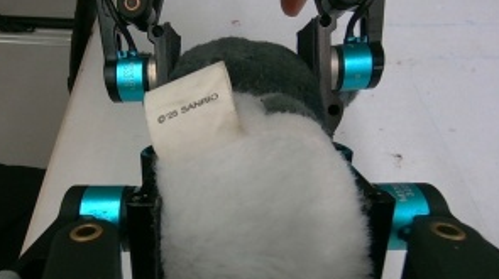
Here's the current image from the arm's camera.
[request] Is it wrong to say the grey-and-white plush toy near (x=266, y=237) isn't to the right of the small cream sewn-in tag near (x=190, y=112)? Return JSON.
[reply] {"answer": "yes"}
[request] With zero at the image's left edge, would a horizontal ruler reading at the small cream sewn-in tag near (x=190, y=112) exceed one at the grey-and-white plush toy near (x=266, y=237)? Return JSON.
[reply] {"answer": "no"}
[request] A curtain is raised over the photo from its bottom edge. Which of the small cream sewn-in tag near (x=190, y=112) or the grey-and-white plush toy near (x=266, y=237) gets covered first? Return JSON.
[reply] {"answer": "the grey-and-white plush toy"}
